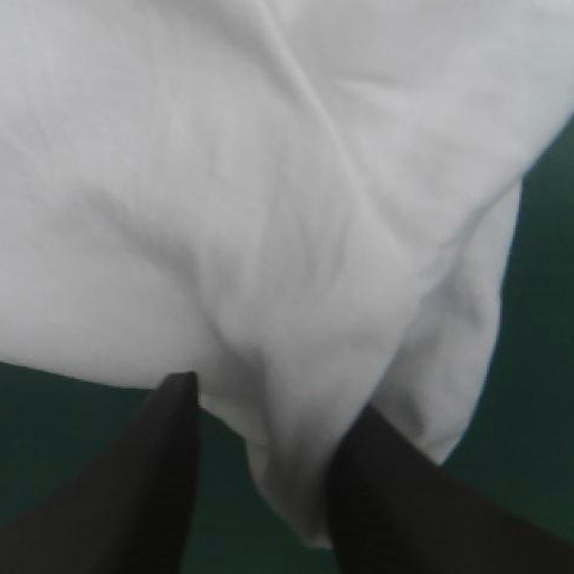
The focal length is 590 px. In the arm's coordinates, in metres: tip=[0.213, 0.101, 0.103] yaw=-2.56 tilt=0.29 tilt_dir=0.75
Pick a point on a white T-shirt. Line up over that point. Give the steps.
White T-shirt: at (250, 194)
Spot straight below the gripper: (263, 382)
Offset right in the picture ≈ -0.007 m
Offset up in the picture ≈ 0.040 m
Picture right, in the arm's axes = (cos(yaw), sin(yaw)) = (cos(-2.56), sin(-2.56)) = (-0.836, -0.549)
Picture up, in the arm's axes = (-sin(yaw), cos(yaw)) = (0.549, -0.836)
Move = offset right × picture right + offset up × picture up = -0.007 × (-0.836, -0.549) + 0.040 × (0.549, -0.836) = (0.028, -0.030) m
Goal = tip + move = (0.213, 0.101) + (0.028, -0.030) = (0.241, 0.071) m
Distance to move = √(0.028² + (-0.030)²) = 0.041 m
Already lined up (within 0.02 m)? 0.041 ≥ 0.02, so no
